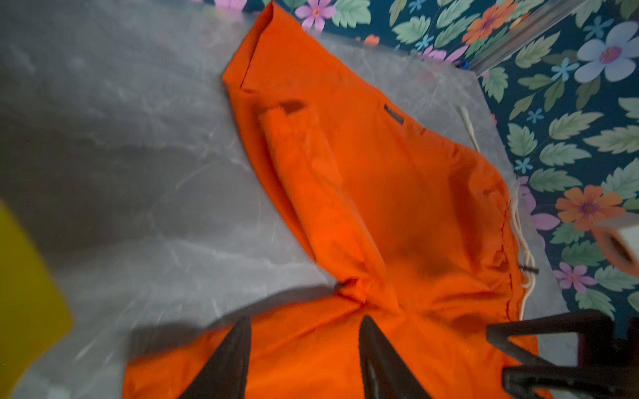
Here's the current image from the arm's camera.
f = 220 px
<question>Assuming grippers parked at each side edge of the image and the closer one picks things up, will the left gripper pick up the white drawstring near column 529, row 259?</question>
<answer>no</answer>
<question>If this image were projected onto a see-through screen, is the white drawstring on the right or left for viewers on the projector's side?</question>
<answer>right</answer>
